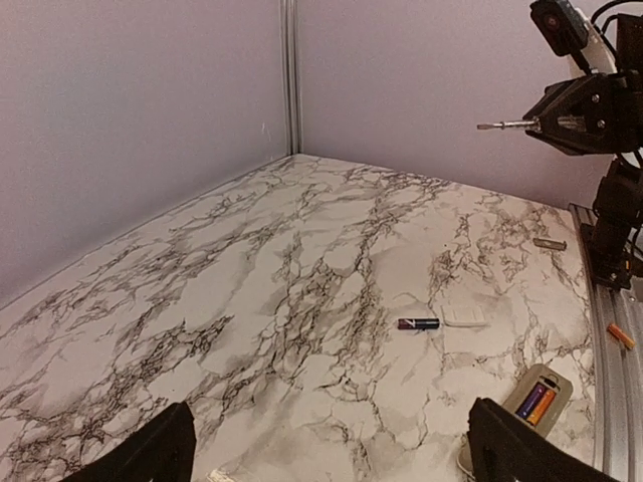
Q: Give an estimate of the distance between the spot at (409, 45) and the spot at (617, 203).
[A] 53.7 cm
[B] 25.2 cm
[C] 11.8 cm
A: [A] 53.7 cm
Q: Give an estimate of the distance between the spot at (205, 202) and the spot at (197, 238).
[A] 9.2 cm
[B] 5.8 cm
[C] 14.7 cm
[D] 3.6 cm
A: [C] 14.7 cm
Q: Give an estimate of the distance between the spot at (224, 122) and the spot at (478, 151).
[A] 159.2 cm
[B] 265.8 cm
[C] 95.3 cm
[D] 57.1 cm
A: [D] 57.1 cm
Q: Of the two, the spot at (335, 134) and the spot at (224, 122), which is closest to the camera?
[A] the spot at (224, 122)
[B] the spot at (335, 134)
A: [A] the spot at (224, 122)
Q: Depth-wise, which is further back, the spot at (478, 151) or the spot at (617, 203)?
[A] the spot at (617, 203)
[B] the spot at (478, 151)
A: [B] the spot at (478, 151)
Q: Please tell me the depth of the spot at (205, 202) as seen from the camera.
[A] 178.5 cm
[B] 63.5 cm
[C] 299.3 cm
[D] 106.4 cm
A: [B] 63.5 cm
Q: Need the farther of the spot at (409, 45) and the spot at (197, 238) from the camera.
[A] the spot at (409, 45)
[B] the spot at (197, 238)
A: [A] the spot at (409, 45)
